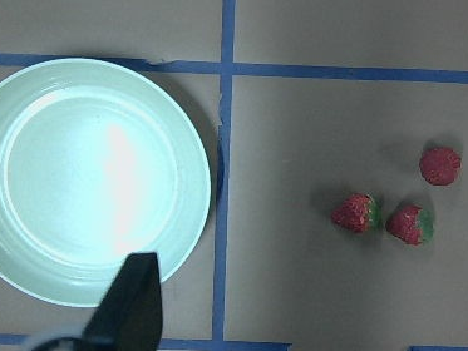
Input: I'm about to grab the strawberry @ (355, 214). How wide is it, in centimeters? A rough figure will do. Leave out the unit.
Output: 3
